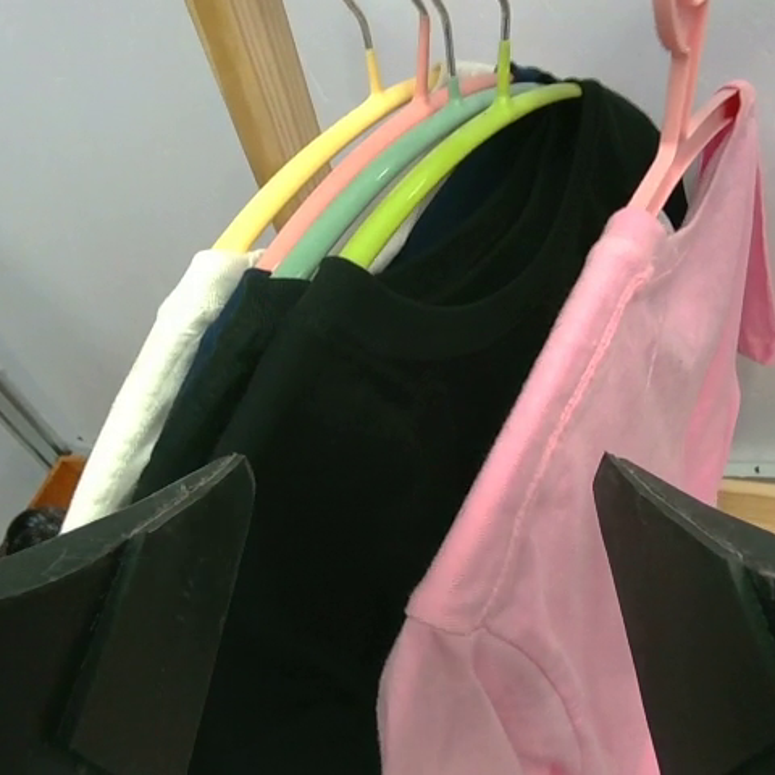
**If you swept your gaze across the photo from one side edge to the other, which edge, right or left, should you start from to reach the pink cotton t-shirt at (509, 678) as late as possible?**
left

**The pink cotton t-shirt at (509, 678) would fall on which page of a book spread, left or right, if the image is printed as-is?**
right

